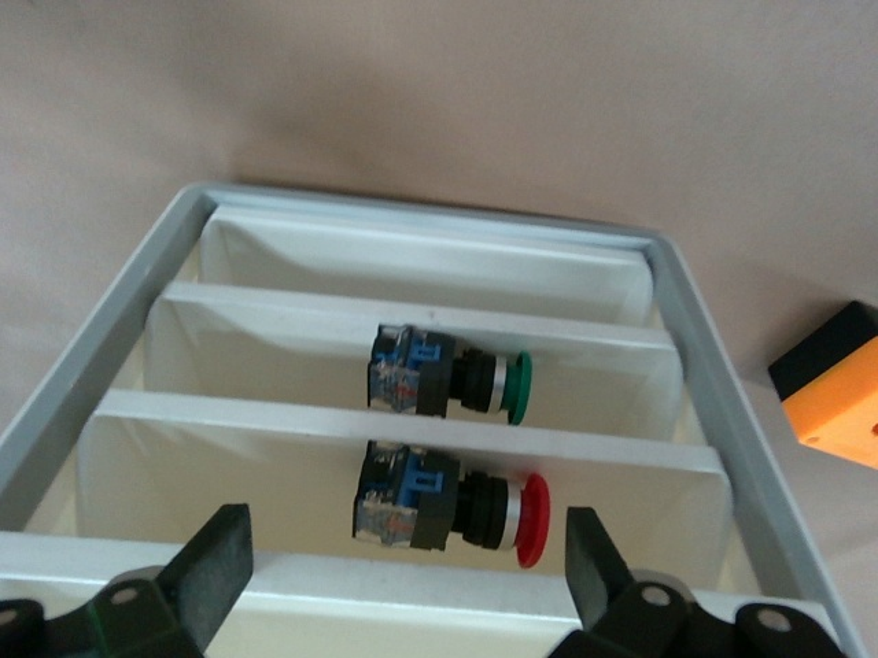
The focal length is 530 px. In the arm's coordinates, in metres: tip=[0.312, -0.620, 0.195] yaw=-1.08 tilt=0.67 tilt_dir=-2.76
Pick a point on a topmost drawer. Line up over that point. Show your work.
Topmost drawer: at (394, 259)
Spot straight below the gripper: (450, 209)
Gap right in the image ~ -0.032 m
Gap up in the image ~ -0.026 m
Image right, in the arm's axes = (cos(yaw), sin(yaw)) = (cos(-1.08), sin(-1.08)) = (0.471, -0.882)
Image up, in the arm's axes = (-sin(yaw), cos(yaw)) = (0.882, 0.471)
Move = gap right * image right + gap up * image up = -0.032 * (0.471, -0.882) + (-0.026) * (0.882, 0.471) = (-0.038, 0.016) m
New position = tip + move = (0.312, -0.620) + (-0.038, 0.016) = (0.274, -0.604) m
Distance to move = sqrt((-0.038)**2 + 0.016**2) = 0.041 m
Lined up before moving (within 0.02 m)? 0.041 >= 0.02, so no
